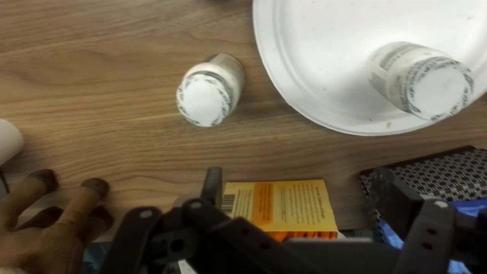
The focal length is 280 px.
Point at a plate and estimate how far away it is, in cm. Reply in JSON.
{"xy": [323, 23], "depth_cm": 24.6}
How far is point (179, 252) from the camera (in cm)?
11.4
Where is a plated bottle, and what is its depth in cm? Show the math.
Position in the image: (414, 80)
Endpoints: (406, 112), (433, 49)
Apparent size = sqrt((433 - 406)**2 + (112 - 49)**2) = 69 px
True size ~ 4.8 cm
Depth = focal length * true size / apparent size = 280 * 4.8 / 69 = 19.5 cm
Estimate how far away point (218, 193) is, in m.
0.131
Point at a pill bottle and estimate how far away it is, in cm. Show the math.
Position in the image: (211, 90)
Endpoints: (191, 68), (233, 110)
Apparent size = sqrt((233 - 191)**2 + (110 - 68)**2) = 59 px
True size ~ 4.5 cm
Depth = focal length * true size / apparent size = 280 * 4.5 / 59 = 21.4 cm
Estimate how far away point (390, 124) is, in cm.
25.9
